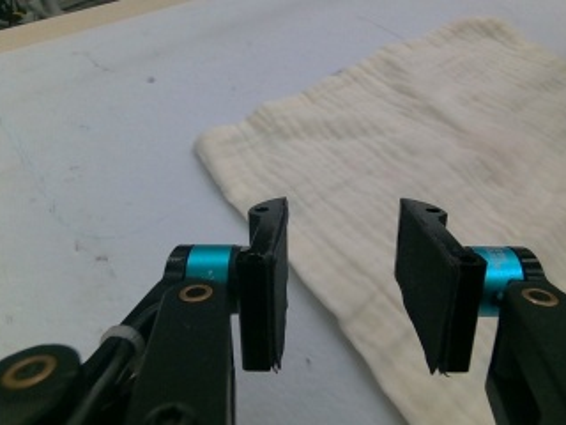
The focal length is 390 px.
Which is nearest the camera out of the spot at pixel (466,57) and the spot at pixel (296,392)? Answer in JSON. -> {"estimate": "spot at pixel (296,392)"}
Which is nearest the camera out of the spot at pixel (527,300) and the spot at pixel (356,268)? Answer in JSON. -> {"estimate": "spot at pixel (527,300)"}
Which is nearest the camera out of the spot at pixel (214,89) and the spot at pixel (432,392)? Answer in JSON. -> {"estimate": "spot at pixel (432,392)"}
I need the actual distance from the spot at pixel (432,392) to the spot at pixel (356,268), not the on-screen one. (Unit: m) Answer in JSON. -> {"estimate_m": 0.061}
Tell me how far into the scene the spot at pixel (220,294) sits, measured from the camera. (Unit: m) Answer in JSON. -> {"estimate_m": 0.070}
